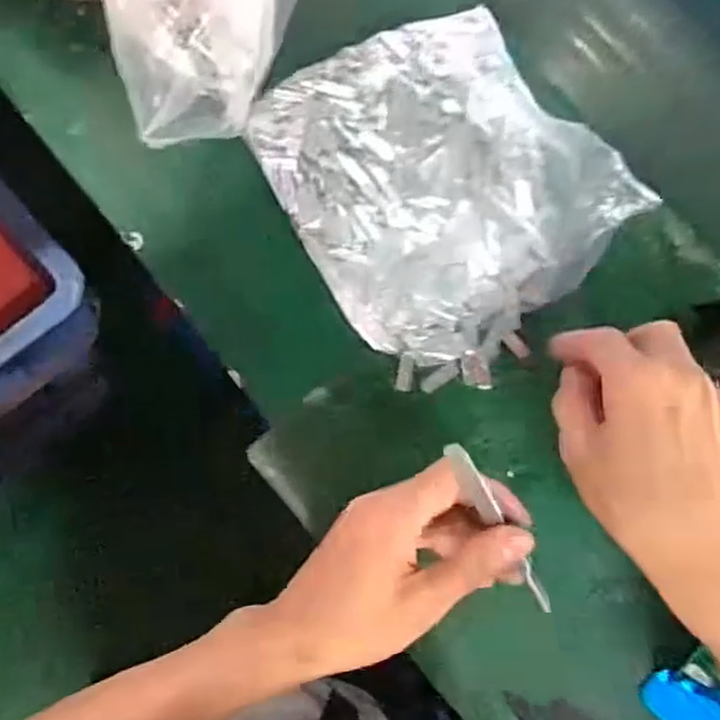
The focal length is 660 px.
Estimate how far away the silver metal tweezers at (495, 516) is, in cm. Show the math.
Edges: (456, 443), (543, 611)
Real span across the line of sight ~ 9.5 cm
Span in pixels = sqrt((543 - 456)**2 + (611 - 443)**2) = 189 px
Depth = focal length * real span / span in pixels = 660 * 9.5 / 189 = 33.2 cm
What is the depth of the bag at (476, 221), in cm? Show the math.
Edges: (274, 84), (521, 355)
Real span across the line of sight ~ 22.9 cm
Span in pixels = sqrt((521 - 274)**2 + (355 - 84)**2) = 367 px
Depth = focal length * real span / span in pixels = 660 * 22.9 / 367 = 41.2 cm
